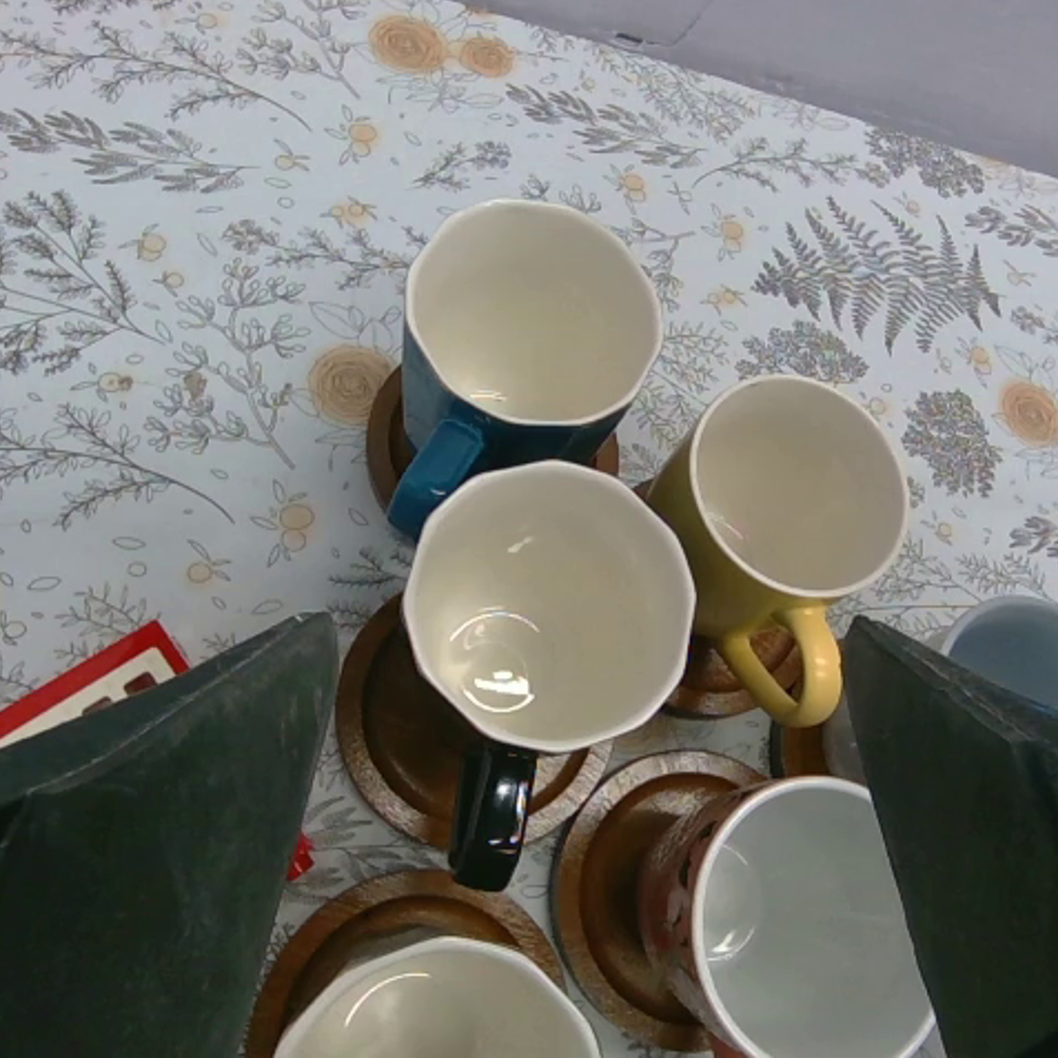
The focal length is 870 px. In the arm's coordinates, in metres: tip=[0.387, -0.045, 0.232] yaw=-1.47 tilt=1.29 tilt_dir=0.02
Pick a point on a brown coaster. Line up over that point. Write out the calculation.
Brown coaster: at (657, 790)
Where the gripper would land: (498, 730)
Gap right in the image ~ 0.082 m
Gap up in the image ~ 0.000 m
Image right, in the arm's axes = (cos(yaw), sin(yaw)) = (cos(-1.47), sin(-1.47)) = (0.101, -0.995)
Image up, in the arm's axes = (-sin(yaw), cos(yaw)) = (0.995, 0.101)
Move = gap right * image right + gap up * image up = 0.082 * (0.101, -0.995) + 0.000 * (0.995, 0.101) = (0.008, -0.082) m
New position = tip + move = (0.387, -0.045) + (0.008, -0.082) = (0.395, -0.127) m
Length of the move = sqrt(0.008**2 + (-0.082)**2) = 0.082 m
Lined up before the move (within 0.02 m)? 0.082 >= 0.02, so no
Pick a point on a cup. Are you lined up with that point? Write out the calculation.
Cup: at (531, 309)
Where the gripper would land: (498, 730)
Gap right in the image ~ 0.007 m
Gap up in the image ~ 0.150 m
Image right, in the arm's axes = (cos(yaw), sin(yaw)) = (cos(-1.47), sin(-1.47)) = (0.101, -0.995)
Image up, in the arm's axes = (-sin(yaw), cos(yaw)) = (0.995, 0.101)
Move = gap right * image right + gap up * image up = 0.007 * (0.101, -0.995) + 0.150 * (0.995, 0.101) = (0.150, 0.008) m
New position = tip + move = (0.387, -0.045) + (0.150, 0.008) = (0.537, -0.037) m
Length of the move = sqrt(0.150**2 + 0.008**2) = 0.150 m
Lined up (within 0.02 m)? 0.150 >= 0.02, so no
